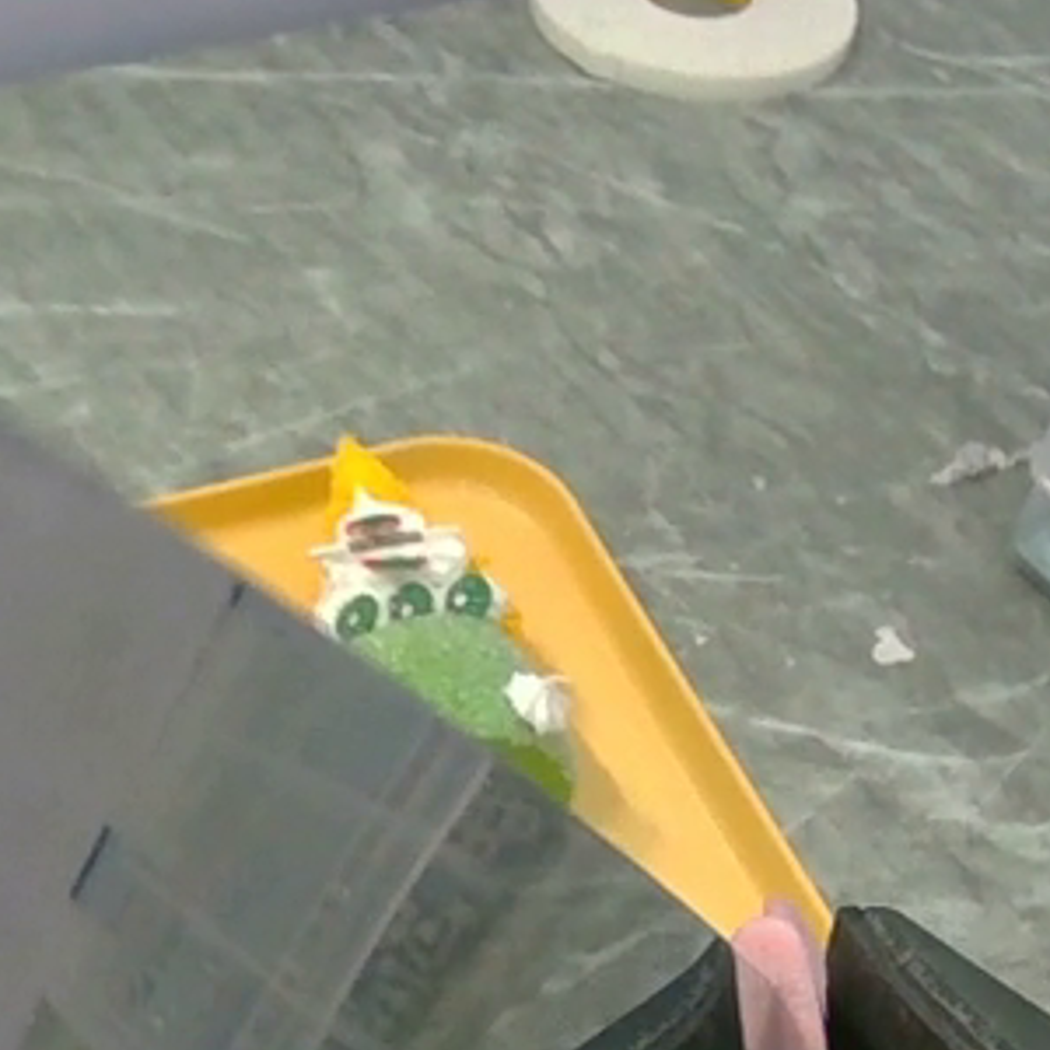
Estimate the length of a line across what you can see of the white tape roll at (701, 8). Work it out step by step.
True size ≈ 12.0 cm
Edge pixels: (533, 10), (855, 10)
Size in the image = 855 - 533 = 322 px
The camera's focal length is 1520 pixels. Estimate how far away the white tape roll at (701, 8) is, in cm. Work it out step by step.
Distance = focal length · true size / size in the image = 1520 · 12.0 / 322 = 56.6 cm
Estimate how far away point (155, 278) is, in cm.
44.7
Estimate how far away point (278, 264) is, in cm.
45.5
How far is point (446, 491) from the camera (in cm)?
39.7
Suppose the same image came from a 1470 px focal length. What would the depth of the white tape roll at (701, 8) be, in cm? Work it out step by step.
Distance = focal length · true size / size in the image = 1470 · 12.0 / 322 = 54.8 cm
